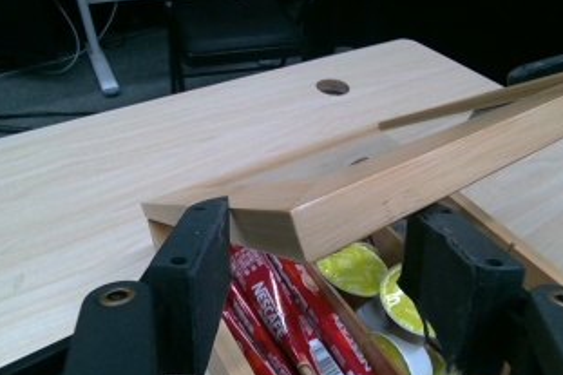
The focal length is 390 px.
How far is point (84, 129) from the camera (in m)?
0.471
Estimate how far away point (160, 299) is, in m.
0.073
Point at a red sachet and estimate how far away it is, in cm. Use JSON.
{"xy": [256, 274], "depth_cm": 24.7}
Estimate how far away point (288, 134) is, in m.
0.491
